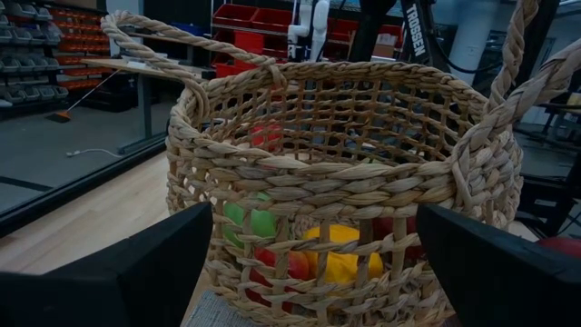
Forward gap along the gripper's pointing direction between gripper tips and the basket at pixel (328, 144)? roughly 27.8 cm
Is the fruit at pixel (341, 262) less than 10 cm from the gripper's fingertips? yes
Camera view: the basket at pixel (328, 144) left or right of the gripper? right
